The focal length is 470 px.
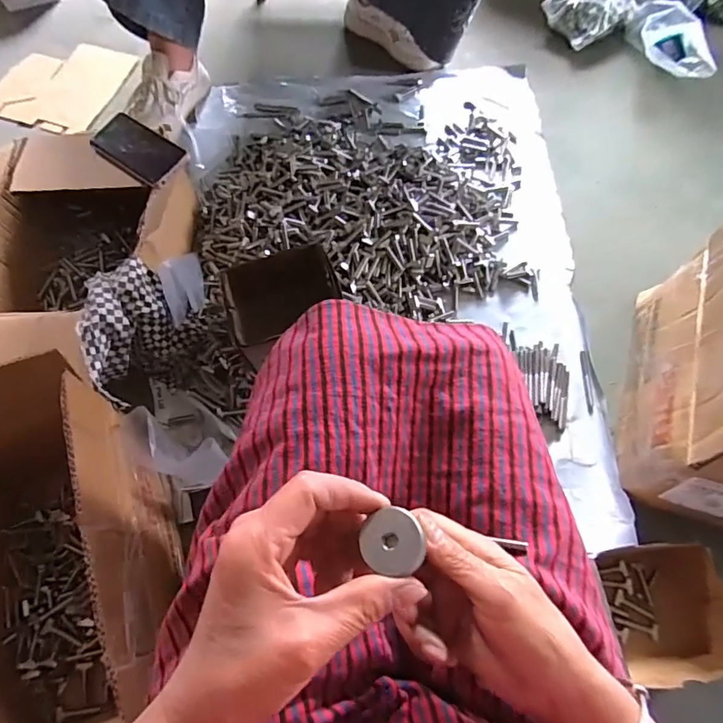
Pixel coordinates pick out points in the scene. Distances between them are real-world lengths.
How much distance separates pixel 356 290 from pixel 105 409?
399 millimetres

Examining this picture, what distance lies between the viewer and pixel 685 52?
102.8 centimetres

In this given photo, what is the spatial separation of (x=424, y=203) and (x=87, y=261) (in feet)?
1.930

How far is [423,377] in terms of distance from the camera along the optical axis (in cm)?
37.8

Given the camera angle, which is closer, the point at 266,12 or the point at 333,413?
the point at 333,413

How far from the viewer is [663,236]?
2.800 feet

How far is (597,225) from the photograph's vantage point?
0.905 meters

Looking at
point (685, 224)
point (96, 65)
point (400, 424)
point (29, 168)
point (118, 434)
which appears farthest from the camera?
point (96, 65)

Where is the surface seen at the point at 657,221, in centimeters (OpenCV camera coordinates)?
(51.0, -24.1, 86.5)

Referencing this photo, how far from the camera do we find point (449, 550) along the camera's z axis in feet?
0.893

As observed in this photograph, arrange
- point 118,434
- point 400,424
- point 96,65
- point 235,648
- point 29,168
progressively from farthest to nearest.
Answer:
point 96,65 > point 29,168 > point 118,434 > point 400,424 > point 235,648

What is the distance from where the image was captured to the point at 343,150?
883 mm

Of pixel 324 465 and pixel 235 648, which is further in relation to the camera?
pixel 324 465

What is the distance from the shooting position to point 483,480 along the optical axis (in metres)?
0.363

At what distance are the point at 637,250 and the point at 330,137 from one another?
0.588 meters

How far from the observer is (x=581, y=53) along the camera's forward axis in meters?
1.109

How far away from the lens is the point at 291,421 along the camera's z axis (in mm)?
343

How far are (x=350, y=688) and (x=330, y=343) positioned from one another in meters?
0.235

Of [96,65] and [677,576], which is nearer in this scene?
[677,576]

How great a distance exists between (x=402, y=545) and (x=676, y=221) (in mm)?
888

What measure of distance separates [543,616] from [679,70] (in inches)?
48.06

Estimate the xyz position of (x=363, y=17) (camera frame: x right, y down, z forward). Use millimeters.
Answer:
(2, -748, 1060)

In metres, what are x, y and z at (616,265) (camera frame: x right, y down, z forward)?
(0.448, -0.168, 0.875)
